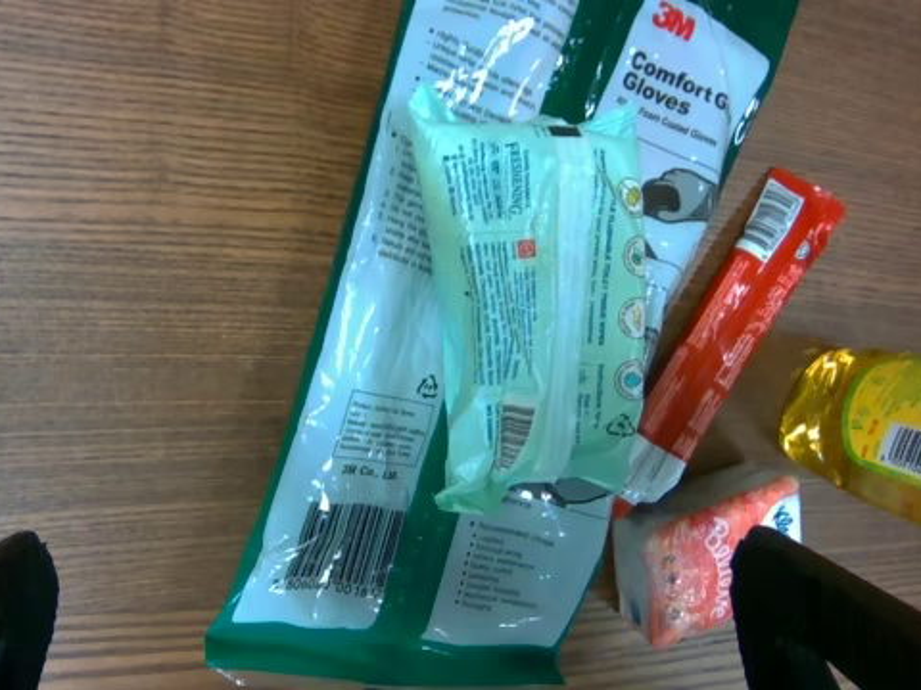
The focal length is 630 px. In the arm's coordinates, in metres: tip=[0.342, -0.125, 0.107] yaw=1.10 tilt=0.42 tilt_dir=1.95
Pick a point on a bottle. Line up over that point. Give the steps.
Bottle: at (898, 420)
Spot straight below the gripper: (312, 406)
Gap right in the image ≈ 0.215 m
Gap up in the image ≈ -0.012 m
Image right, in the arm's axes = (cos(yaw), sin(yaw)) = (cos(1.10), sin(1.10)) = (0.454, 0.891)
Image up, in the arm's axes = (-sin(yaw), cos(yaw)) = (-0.891, 0.454)
Move = gap right × image right + gap up × image up = 0.215 × (0.454, 0.891) + (-0.012) × (-0.891, 0.454) = (0.108, 0.186) m
Target = tip + move = (0.342, -0.125) + (0.108, 0.186) = (0.450, 0.061) m
Length of the move = √(0.108² + 0.186²) = 0.215 m
Lined up to begin with (within 0.02 m)? 0.215 ≥ 0.02, so no
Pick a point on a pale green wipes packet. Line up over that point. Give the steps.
Pale green wipes packet: at (532, 188)
Spot straight below the gripper: (312, 406)
Gap right in the image ≈ 0.061 m
Gap up in the image ≈ 0.066 m
Image right, in the arm's axes = (cos(yaw), sin(yaw)) = (cos(1.10), sin(1.10)) = (0.454, 0.891)
Image up, in the arm's axes = (-sin(yaw), cos(yaw)) = (-0.891, 0.454)
Move = gap right × image right + gap up × image up = 0.061 × (0.454, 0.891) + 0.066 × (-0.891, 0.454) = (-0.031, 0.084) m
Target = tip + move = (0.342, -0.125) + (-0.031, 0.084) = (0.311, -0.041) m
Length of the move = √((-0.031)² + 0.084²) = 0.090 m
Lined up to begin with (within 0.02 m)? 0.090 ≥ 0.02, so no
